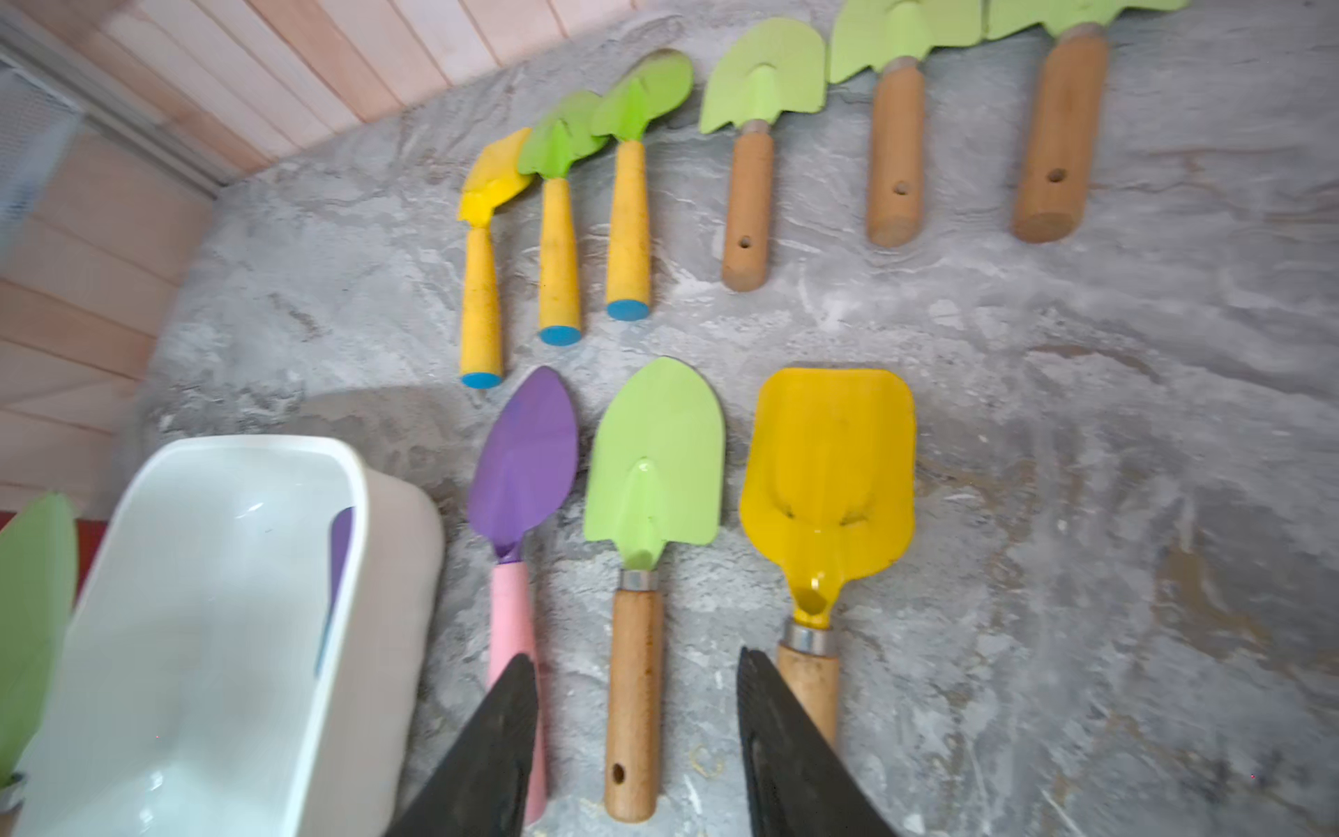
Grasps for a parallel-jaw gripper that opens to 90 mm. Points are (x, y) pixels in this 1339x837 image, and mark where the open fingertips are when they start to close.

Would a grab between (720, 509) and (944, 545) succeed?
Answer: Yes

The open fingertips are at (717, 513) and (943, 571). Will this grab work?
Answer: Yes

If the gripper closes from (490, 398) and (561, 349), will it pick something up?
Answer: No

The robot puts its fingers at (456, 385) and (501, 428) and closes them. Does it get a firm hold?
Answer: No

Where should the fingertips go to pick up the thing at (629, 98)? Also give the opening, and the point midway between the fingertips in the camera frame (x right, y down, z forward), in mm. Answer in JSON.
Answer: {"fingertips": [[606, 225], [679, 198]], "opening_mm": 50, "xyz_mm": [0, -117, 292]}

